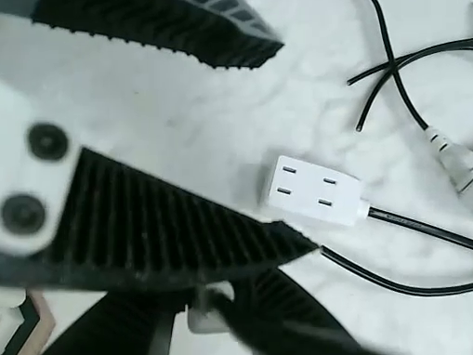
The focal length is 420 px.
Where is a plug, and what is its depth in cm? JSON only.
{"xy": [304, 189], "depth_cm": 23.5}
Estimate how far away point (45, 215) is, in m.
0.06
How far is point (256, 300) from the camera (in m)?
0.10
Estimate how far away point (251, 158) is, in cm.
24.1
